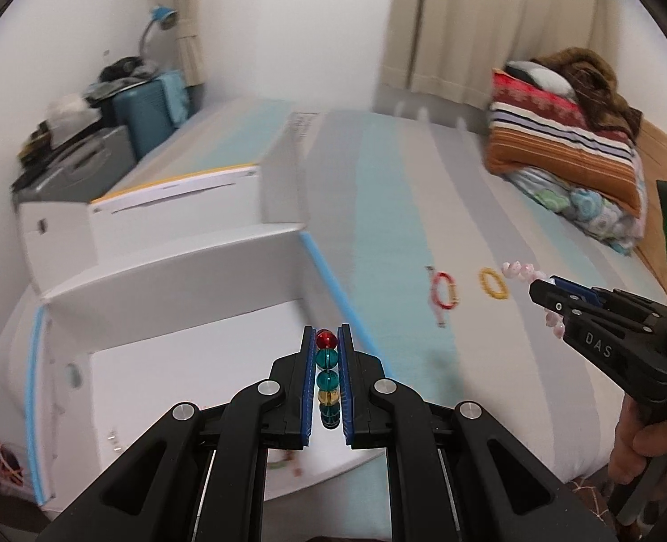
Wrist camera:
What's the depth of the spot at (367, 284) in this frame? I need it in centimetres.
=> 40.2 centimetres.
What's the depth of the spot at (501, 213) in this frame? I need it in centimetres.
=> 64.0 centimetres.
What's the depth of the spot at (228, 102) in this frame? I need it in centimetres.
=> 98.2 centimetres.
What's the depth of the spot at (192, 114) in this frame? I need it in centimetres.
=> 100.0 centimetres.
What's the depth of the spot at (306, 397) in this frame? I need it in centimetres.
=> 7.6 centimetres.
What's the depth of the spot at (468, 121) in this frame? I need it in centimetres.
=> 106.0 centimetres.
